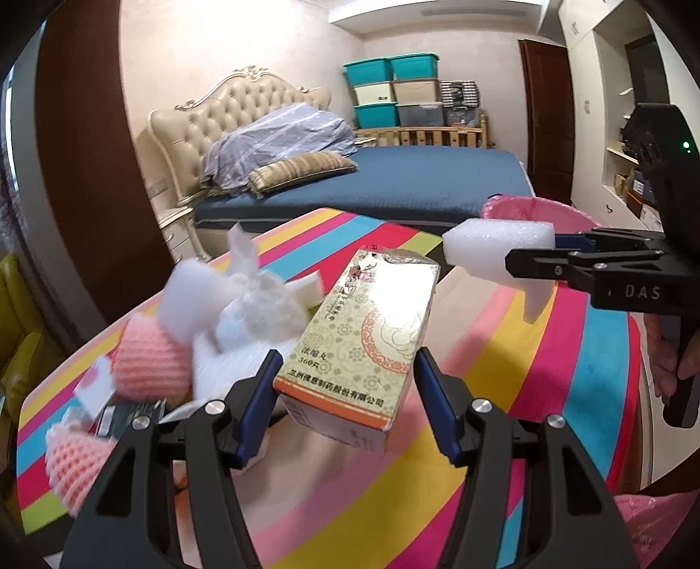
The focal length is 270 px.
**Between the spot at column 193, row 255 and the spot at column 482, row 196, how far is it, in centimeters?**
Roughly 158.9 cm

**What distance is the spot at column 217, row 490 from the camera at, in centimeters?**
Roughly 4.2 cm

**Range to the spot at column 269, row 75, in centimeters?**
Roughly 184.9 cm

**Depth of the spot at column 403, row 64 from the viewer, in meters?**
Roughly 2.346 m

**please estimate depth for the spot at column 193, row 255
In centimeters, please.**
Roughly 148.1 cm

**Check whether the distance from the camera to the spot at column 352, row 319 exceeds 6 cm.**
Yes

